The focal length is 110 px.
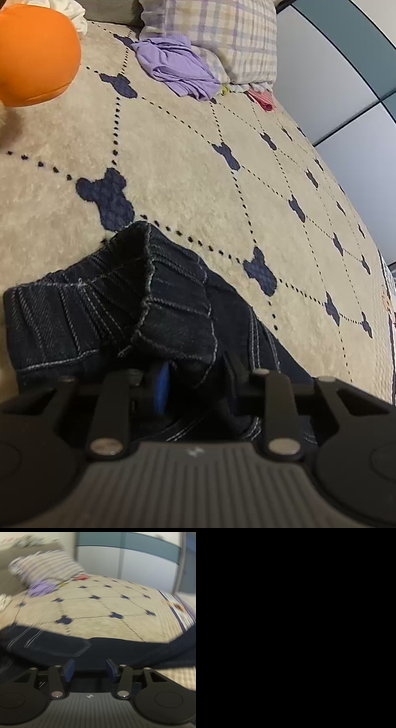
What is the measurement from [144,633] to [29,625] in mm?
402

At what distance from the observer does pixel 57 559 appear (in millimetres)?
767

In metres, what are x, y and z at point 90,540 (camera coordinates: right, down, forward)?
(-0.091, -1.400, 1.323)

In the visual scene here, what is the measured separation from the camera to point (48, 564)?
67.6cm

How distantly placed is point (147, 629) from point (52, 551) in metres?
1.073

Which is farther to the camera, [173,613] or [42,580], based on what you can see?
[42,580]

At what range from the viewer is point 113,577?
1.560 meters

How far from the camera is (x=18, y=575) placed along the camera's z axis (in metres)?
0.577

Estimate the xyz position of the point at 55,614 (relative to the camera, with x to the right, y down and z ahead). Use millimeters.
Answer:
(-162, -61, 411)

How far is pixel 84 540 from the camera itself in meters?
1.348

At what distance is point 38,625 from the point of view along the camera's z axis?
0.342 m

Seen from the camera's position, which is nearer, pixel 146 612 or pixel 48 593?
pixel 146 612

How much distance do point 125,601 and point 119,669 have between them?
56.7cm

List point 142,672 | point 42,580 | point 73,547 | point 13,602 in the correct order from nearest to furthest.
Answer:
1. point 142,672
2. point 13,602
3. point 42,580
4. point 73,547

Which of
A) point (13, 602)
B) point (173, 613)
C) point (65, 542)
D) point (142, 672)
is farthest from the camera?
point (65, 542)

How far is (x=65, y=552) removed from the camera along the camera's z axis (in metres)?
0.951

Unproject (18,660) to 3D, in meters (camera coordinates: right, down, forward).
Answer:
(-0.177, 0.067, 0.197)

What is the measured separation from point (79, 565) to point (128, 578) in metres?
0.799

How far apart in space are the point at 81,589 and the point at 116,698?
0.734m

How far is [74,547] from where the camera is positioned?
147.0cm

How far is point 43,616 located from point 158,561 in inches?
63.32

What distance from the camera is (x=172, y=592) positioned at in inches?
53.07

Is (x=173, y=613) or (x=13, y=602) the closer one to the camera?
(x=13, y=602)
